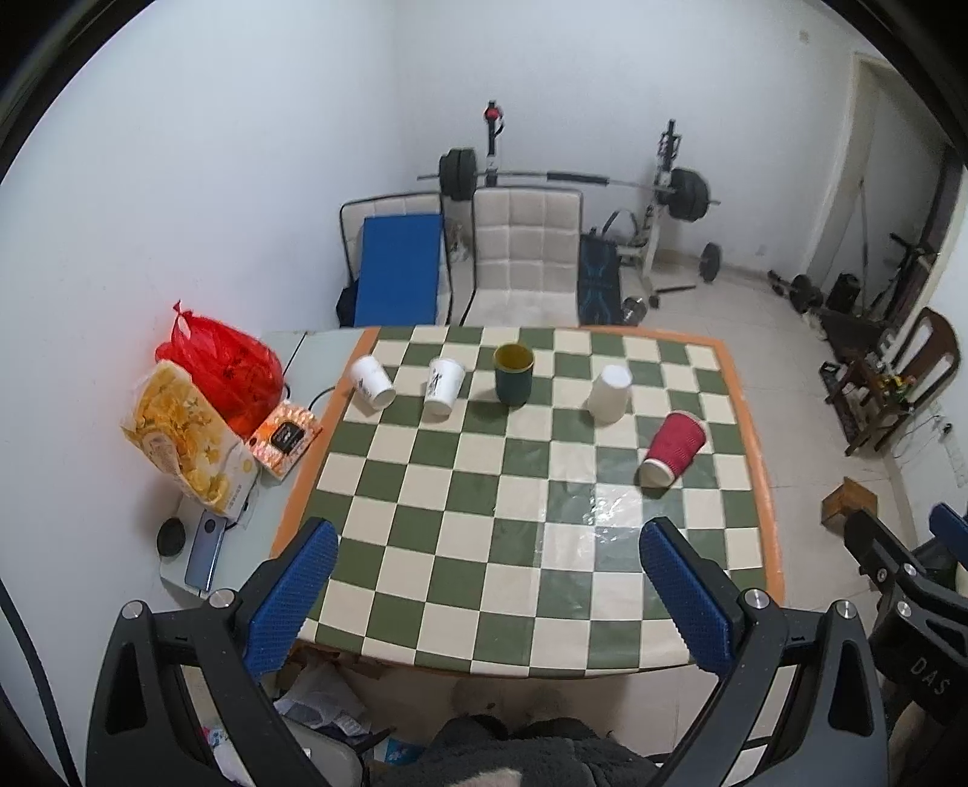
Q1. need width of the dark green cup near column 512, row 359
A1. roughly 6.2 centimetres

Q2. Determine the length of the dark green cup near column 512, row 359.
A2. roughly 11.1 centimetres

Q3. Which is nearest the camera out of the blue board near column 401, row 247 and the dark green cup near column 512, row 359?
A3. the dark green cup

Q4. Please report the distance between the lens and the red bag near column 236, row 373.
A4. roughly 60.4 centimetres

